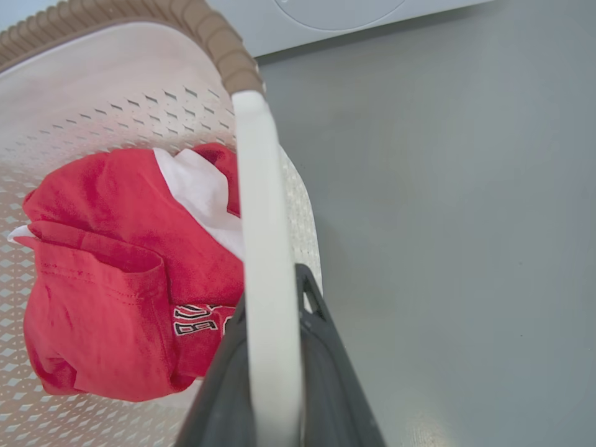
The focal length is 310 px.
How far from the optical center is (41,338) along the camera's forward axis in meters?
0.179

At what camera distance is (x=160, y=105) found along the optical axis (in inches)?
6.11

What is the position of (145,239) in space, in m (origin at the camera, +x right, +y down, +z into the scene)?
(-0.091, 0.010, 0.176)

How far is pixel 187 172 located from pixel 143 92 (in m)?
0.047

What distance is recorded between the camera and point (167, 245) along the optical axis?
0.175 meters

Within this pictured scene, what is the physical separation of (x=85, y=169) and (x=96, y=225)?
0.039 meters

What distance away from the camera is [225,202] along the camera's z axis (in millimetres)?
178

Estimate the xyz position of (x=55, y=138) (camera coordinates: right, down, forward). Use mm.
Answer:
(-155, -54, 180)

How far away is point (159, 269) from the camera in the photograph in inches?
6.72

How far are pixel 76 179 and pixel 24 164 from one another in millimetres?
54

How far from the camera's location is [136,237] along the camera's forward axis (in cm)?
17.7

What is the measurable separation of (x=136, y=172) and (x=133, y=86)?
5.4 cm

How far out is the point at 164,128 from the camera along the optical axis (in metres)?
0.173

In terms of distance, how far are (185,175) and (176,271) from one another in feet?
0.189

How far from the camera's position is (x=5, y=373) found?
19.7 cm

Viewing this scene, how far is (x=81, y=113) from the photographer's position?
0.525ft

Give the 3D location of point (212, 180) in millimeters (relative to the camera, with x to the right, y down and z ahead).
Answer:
(-50, -25, 175)

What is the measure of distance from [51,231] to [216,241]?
0.105m
